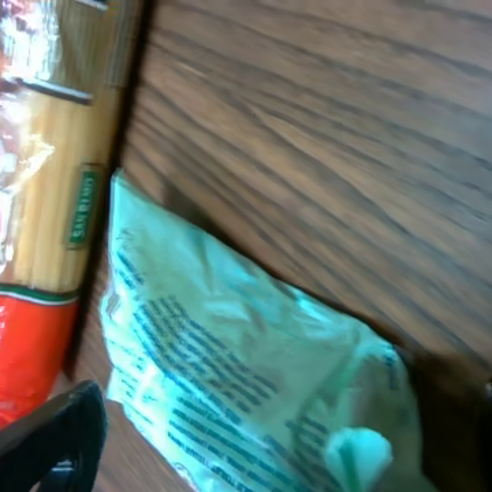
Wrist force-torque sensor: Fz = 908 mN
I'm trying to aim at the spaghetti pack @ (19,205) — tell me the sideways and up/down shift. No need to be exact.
9 centimetres to the left and 2 centimetres up should do it.
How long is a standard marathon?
About 42.2 km
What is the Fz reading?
908 mN
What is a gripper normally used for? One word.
Grasping
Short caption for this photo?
Two packets on a wooden surface
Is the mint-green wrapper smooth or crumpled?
Crumpled
